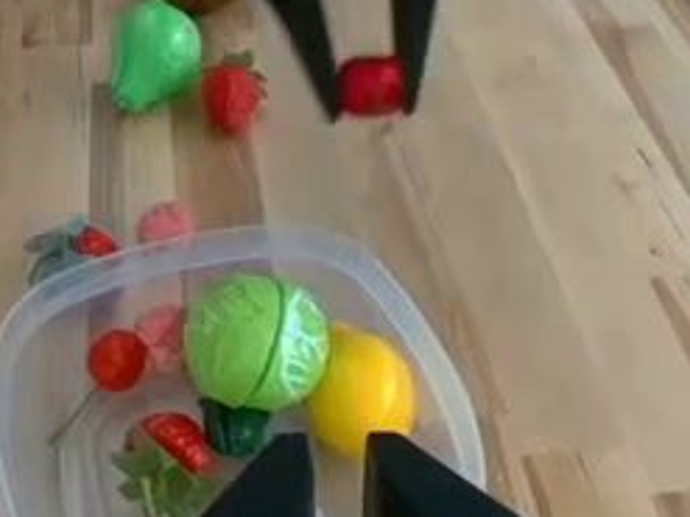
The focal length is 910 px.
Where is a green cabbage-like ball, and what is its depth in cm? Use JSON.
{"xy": [255, 325], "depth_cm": 33.0}
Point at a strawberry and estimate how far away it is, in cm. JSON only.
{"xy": [230, 79], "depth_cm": 50.6}
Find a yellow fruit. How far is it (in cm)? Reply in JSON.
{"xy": [361, 401], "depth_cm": 34.6}
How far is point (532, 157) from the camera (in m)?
0.509
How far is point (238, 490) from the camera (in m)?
0.088
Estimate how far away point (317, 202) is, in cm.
48.3
